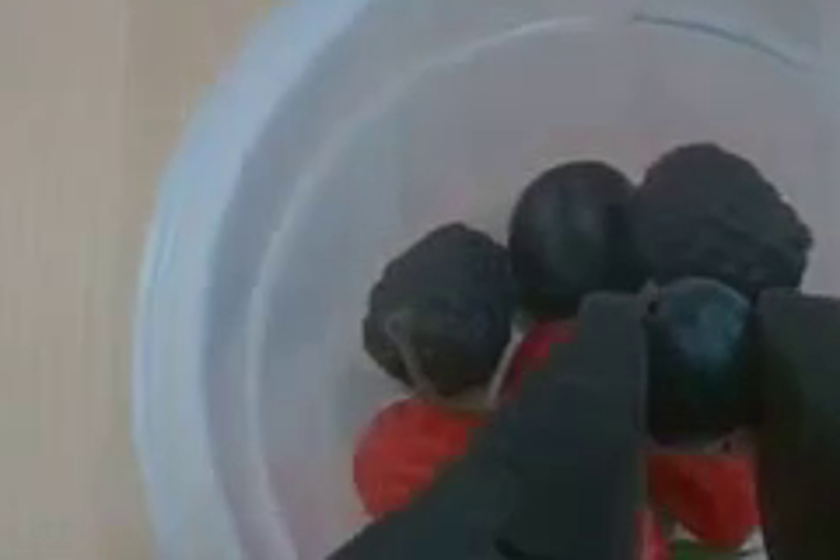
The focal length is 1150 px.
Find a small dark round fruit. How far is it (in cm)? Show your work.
Position in the image: (572, 257)
Edges: (508, 245), (627, 235)
Apparent size = √((627 - 508)² + (245 - 235)²) = 119 px
Real size ≈ 1.6 cm
Distance from the camera = focal length × real size / apparent size = 1150 × 1.6 / 119 = 15.5 cm
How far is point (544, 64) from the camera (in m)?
0.150
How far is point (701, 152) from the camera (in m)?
0.164
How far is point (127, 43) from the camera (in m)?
0.200
